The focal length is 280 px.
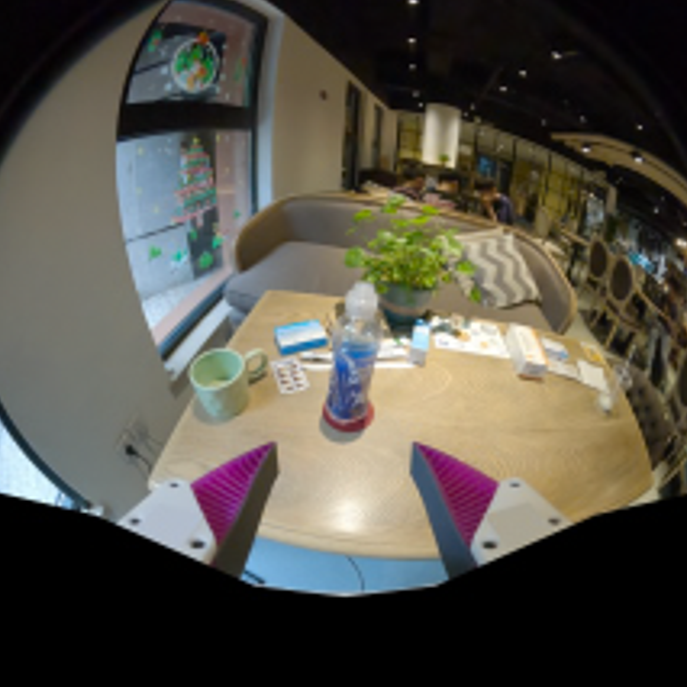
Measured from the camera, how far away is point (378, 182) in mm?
3810

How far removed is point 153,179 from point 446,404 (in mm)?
1293

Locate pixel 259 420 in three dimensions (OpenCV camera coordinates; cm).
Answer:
(-14.4, 13.3, 45.7)

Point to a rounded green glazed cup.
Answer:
(220, 382)

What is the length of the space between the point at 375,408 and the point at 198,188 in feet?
4.386

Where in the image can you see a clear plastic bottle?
(353, 366)

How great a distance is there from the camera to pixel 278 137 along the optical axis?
4.881 feet

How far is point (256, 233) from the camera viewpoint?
1346 millimetres

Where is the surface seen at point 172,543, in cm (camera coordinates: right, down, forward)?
(-5.2, 6.1, 5.5)

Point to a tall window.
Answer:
(185, 175)

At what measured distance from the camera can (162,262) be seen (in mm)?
1027

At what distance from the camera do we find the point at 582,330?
218.4cm

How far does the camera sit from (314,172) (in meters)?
2.318

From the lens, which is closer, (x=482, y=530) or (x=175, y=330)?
(x=482, y=530)

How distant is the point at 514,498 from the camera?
79 mm

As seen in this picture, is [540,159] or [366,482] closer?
[366,482]

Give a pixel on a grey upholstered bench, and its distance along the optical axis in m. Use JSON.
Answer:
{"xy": [308, 240], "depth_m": 1.603}

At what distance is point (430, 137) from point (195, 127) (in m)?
4.666

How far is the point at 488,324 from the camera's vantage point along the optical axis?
0.740m

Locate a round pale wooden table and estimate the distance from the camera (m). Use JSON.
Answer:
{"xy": [469, 433], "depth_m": 0.453}

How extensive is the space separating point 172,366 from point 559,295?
1934 mm

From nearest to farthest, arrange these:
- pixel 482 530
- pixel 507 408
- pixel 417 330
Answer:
pixel 482 530, pixel 507 408, pixel 417 330

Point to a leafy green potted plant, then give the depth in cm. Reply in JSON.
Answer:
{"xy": [411, 266], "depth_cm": 57.9}
